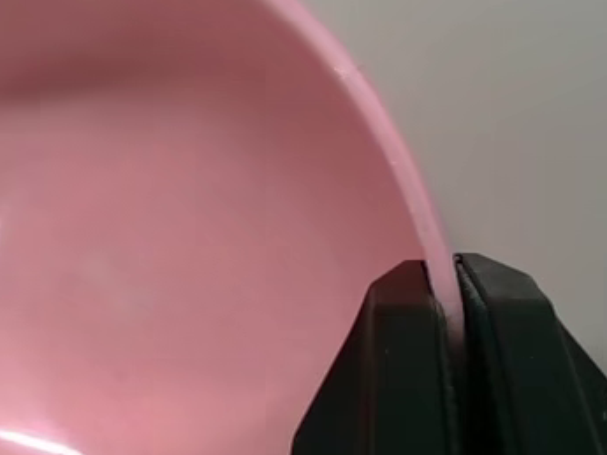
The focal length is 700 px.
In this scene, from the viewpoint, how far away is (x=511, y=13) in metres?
0.133

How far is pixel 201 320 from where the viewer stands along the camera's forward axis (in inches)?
5.16

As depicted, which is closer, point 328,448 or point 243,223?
point 328,448

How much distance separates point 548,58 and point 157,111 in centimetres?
7.4

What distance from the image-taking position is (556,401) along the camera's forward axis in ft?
0.208

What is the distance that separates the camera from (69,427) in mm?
145

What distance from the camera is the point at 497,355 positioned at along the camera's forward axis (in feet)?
0.224

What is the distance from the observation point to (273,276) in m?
0.122

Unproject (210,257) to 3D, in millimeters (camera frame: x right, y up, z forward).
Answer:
(-16, -5, 127)

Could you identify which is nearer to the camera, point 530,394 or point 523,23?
point 530,394

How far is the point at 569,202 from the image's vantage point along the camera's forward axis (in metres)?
0.127

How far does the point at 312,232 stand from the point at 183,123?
3.1 cm

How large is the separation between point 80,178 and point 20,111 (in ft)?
0.057

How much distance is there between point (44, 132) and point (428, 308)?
9.5 cm

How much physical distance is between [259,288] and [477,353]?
5.8cm

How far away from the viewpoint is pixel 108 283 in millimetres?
137

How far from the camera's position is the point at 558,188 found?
0.128 metres

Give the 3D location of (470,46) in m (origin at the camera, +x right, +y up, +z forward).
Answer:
(0.033, 0.036, 0.134)

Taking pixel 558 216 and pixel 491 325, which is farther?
pixel 558 216

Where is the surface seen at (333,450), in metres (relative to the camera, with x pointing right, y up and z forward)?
(0.003, -0.021, 0.064)
